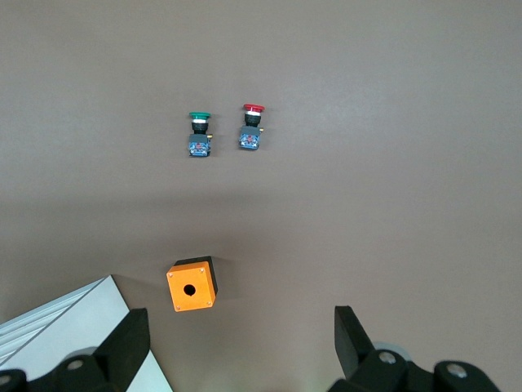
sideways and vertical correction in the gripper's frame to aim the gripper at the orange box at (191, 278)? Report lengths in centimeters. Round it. It's 12 cm to the left and 13 cm down in the gripper's frame.
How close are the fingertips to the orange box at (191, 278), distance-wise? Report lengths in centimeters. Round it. About 44 cm straight-line.
